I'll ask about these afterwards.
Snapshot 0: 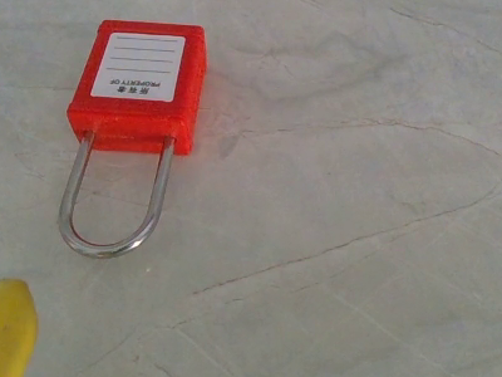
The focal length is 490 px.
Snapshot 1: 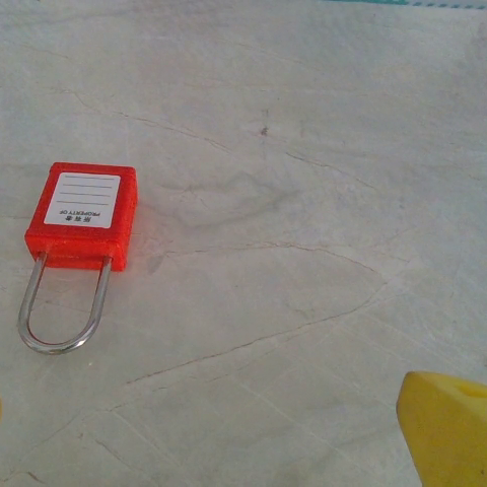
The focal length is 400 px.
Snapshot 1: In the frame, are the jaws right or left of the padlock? right
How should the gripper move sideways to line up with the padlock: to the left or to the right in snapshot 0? left
